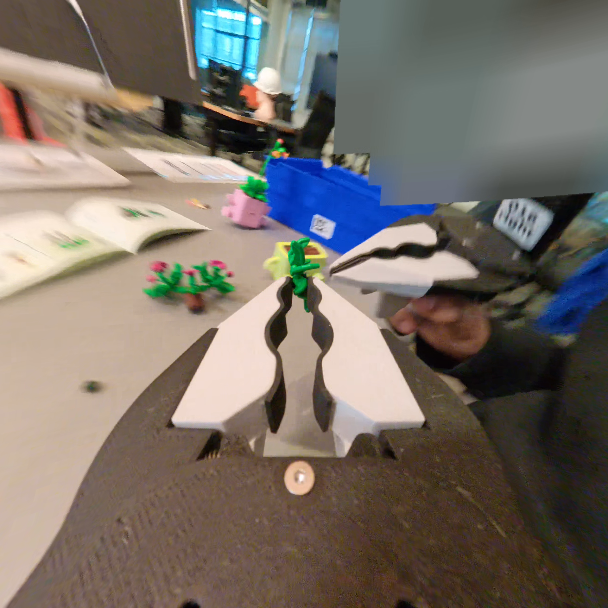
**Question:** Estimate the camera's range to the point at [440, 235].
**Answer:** About 0.205 meters

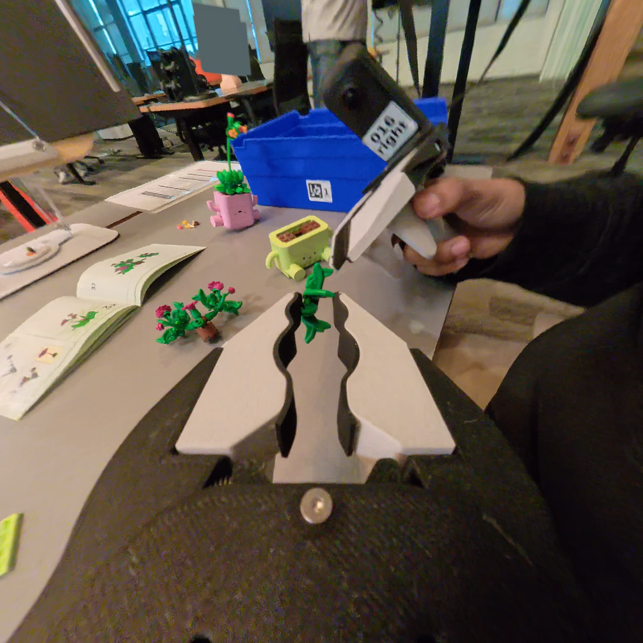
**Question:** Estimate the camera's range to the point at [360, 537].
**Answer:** About 0.046 meters

